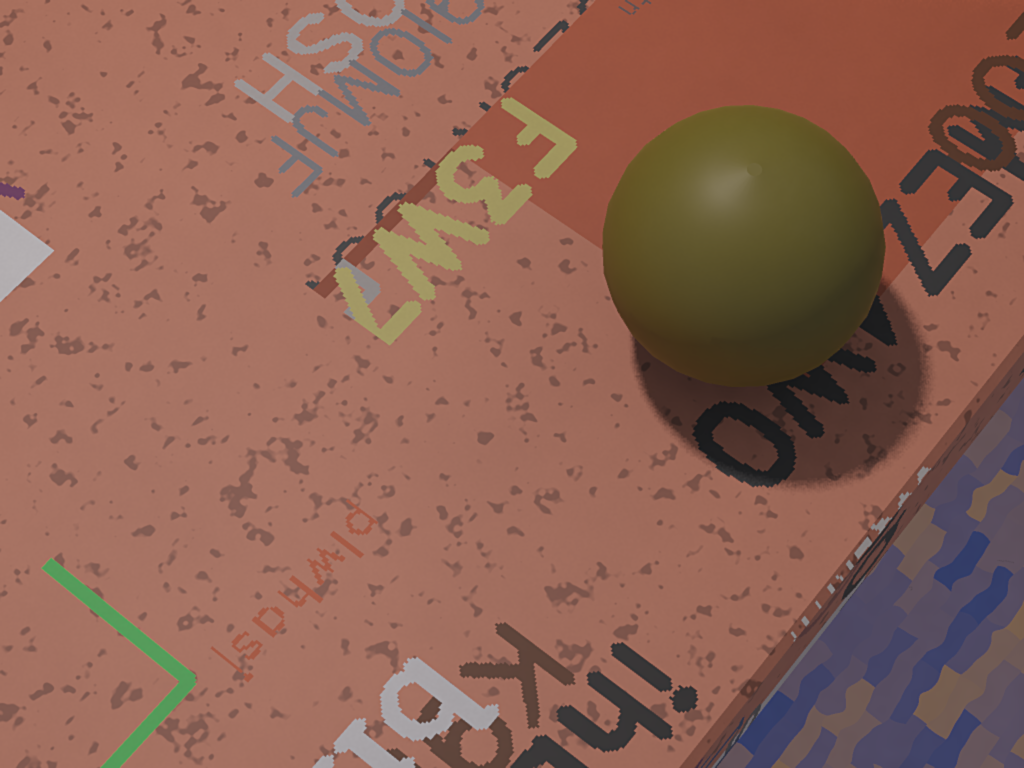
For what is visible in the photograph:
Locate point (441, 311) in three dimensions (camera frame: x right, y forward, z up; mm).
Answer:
(-15, 452, 16)

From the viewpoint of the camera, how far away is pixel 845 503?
0.430m

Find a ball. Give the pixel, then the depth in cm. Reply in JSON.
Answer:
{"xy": [743, 246], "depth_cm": 39.7}

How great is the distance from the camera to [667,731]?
40.8cm

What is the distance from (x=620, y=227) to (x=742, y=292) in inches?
1.16

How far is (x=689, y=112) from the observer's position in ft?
1.556

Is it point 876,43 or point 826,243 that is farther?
point 876,43

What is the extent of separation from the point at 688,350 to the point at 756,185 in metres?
0.035

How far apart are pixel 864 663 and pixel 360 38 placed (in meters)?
0.741

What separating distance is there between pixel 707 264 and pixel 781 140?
29 millimetres

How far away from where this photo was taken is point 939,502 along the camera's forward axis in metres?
1.194

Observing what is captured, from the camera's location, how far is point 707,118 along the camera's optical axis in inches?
16.27

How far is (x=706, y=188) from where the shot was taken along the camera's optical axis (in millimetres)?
400

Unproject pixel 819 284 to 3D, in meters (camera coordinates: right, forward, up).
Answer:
(0.059, 0.401, 0.019)

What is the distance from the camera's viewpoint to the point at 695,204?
400 millimetres

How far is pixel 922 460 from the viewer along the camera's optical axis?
1.423ft

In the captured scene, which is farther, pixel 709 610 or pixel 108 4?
pixel 108 4
